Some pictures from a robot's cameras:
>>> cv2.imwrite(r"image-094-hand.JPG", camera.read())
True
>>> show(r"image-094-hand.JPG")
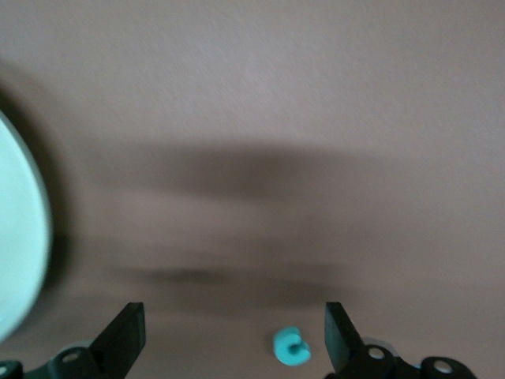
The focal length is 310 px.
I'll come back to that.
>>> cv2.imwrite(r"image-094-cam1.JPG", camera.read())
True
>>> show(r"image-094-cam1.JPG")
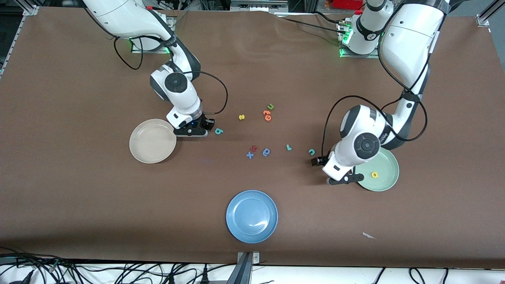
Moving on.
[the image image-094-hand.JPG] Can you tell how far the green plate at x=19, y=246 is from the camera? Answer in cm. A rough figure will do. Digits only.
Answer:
18
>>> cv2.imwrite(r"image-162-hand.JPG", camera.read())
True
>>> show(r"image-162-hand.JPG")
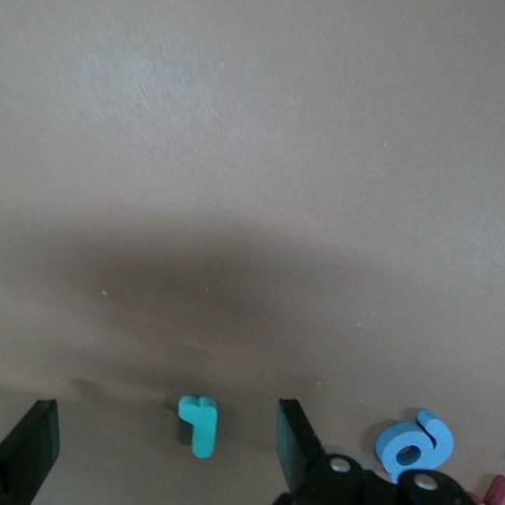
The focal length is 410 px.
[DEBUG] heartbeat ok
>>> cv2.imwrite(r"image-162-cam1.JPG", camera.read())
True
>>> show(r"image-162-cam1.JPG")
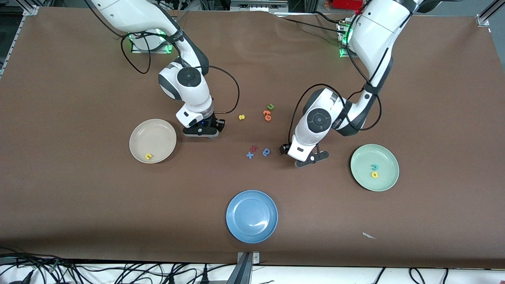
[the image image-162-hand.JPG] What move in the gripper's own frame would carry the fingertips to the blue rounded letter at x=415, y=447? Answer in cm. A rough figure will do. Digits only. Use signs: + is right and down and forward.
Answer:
[11, 3, 2]
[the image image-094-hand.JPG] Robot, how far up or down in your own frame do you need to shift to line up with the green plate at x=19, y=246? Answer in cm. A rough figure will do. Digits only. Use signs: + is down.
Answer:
-3
